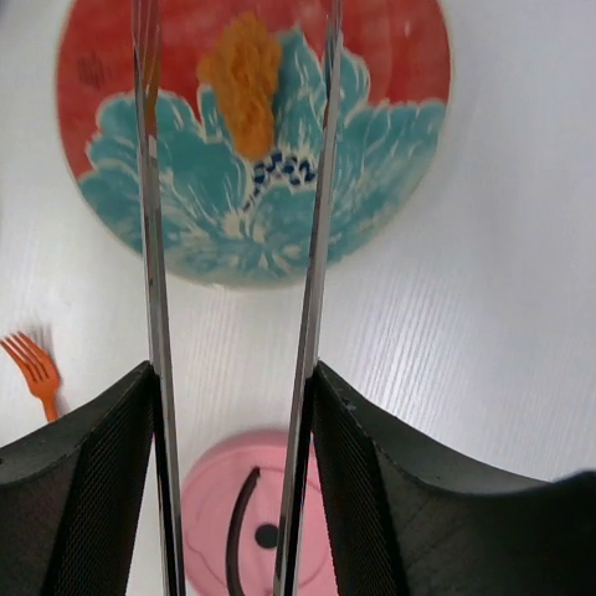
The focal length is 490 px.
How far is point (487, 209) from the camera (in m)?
0.275
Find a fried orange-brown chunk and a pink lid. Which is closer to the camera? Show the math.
Fried orange-brown chunk: pixel (241, 67), depth ≈ 24.8 cm
Pink lid: pixel (214, 487), depth ≈ 30.5 cm
Depths: 24.8 < 30.5
Closer to the camera: fried orange-brown chunk
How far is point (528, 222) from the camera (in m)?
0.273
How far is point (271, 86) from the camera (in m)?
0.253
